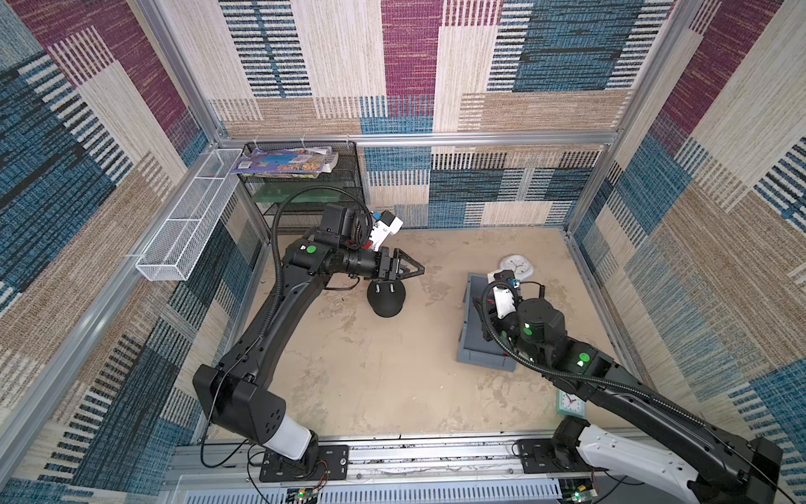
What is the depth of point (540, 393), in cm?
84.9
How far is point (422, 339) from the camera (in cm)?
94.7
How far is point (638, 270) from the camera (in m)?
0.92
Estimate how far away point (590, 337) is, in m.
0.95
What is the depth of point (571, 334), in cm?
95.7
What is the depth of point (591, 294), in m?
1.07
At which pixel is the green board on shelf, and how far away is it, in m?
(278, 192), 1.000 m
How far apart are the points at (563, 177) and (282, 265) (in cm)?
99.5
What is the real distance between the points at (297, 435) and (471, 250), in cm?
81.2
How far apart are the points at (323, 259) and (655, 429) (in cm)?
55.4
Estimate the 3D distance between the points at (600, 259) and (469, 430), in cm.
73.1
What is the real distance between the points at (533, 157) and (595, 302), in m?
0.52
